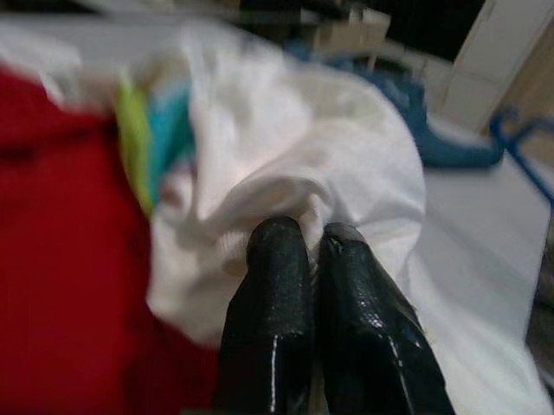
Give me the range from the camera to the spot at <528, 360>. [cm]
~21cm.

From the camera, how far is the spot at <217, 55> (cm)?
~18cm.

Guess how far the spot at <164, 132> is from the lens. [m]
~0.16m.

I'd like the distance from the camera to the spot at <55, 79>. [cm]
~28cm.

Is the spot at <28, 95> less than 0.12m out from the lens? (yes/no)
No.

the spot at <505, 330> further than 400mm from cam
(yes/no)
No.

